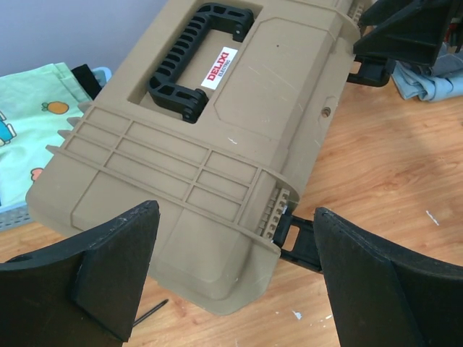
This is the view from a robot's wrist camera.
The gripper's remaining advance to be level with the black recessed handle at (230,19) is 25.2 cm.
The gripper's remaining advance to be level with the black latch at (304,256) is 4.5 cm.
The gripper's remaining advance to be level with the white label at (215,74) is 20.0 cm.
